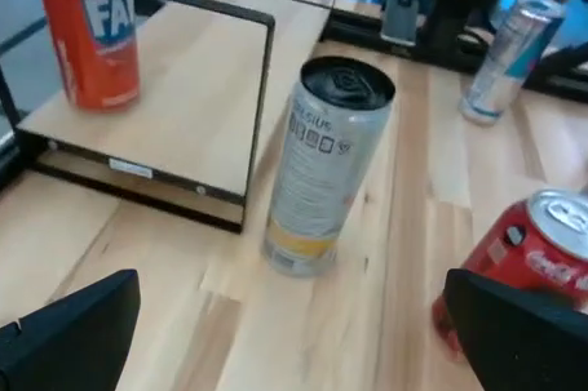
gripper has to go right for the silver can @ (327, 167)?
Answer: Yep.
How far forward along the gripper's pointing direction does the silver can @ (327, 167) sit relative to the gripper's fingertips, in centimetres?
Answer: 14.3 centimetres.
